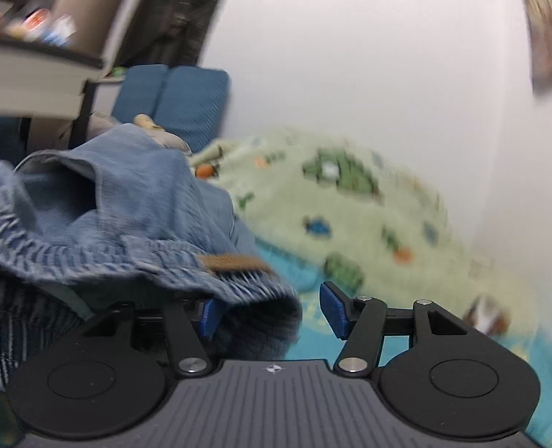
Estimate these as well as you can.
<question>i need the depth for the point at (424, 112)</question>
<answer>about 36.8 inches</answer>
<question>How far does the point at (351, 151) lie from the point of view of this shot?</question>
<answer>about 27.6 inches</answer>
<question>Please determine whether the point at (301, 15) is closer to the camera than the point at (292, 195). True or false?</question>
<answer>false</answer>
